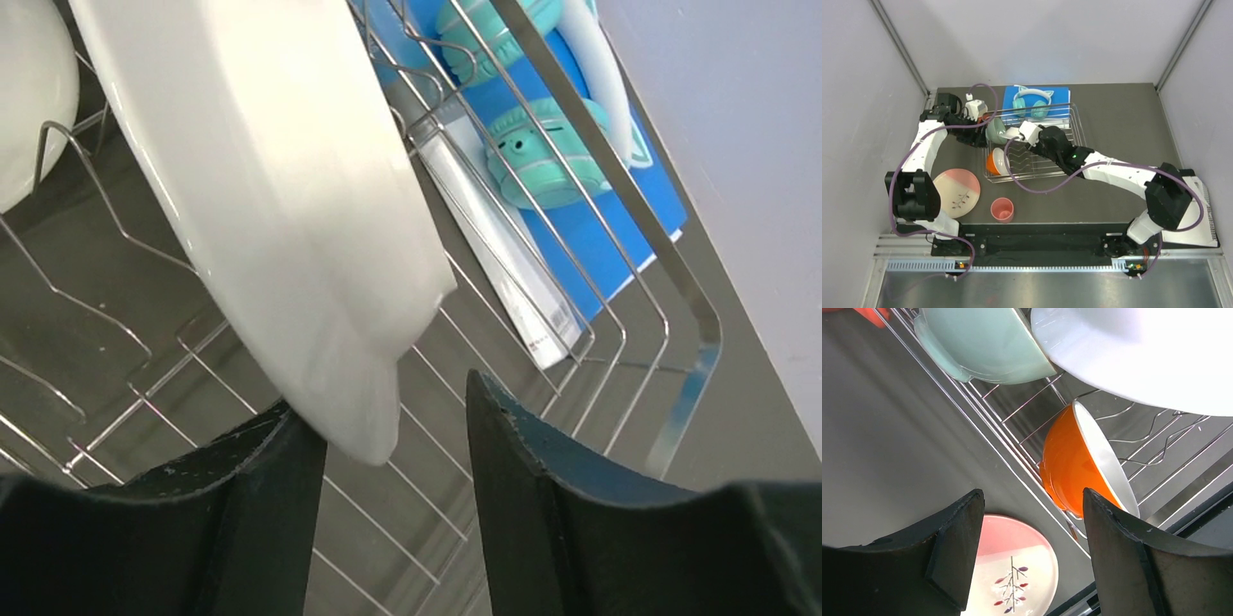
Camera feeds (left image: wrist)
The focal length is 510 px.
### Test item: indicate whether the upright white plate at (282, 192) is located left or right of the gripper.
Hmm, left.

